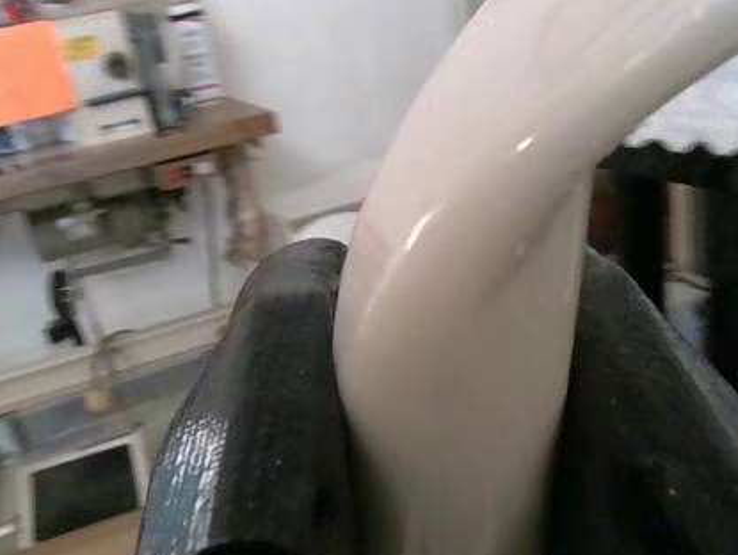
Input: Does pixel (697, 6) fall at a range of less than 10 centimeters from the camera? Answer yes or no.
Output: Yes
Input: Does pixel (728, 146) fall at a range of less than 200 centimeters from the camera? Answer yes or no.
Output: Yes
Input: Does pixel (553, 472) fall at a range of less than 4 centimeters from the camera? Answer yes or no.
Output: No
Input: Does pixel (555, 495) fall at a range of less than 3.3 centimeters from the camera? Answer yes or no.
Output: No
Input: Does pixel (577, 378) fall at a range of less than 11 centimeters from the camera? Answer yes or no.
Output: Yes
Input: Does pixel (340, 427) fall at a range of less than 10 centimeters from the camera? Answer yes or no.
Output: Yes
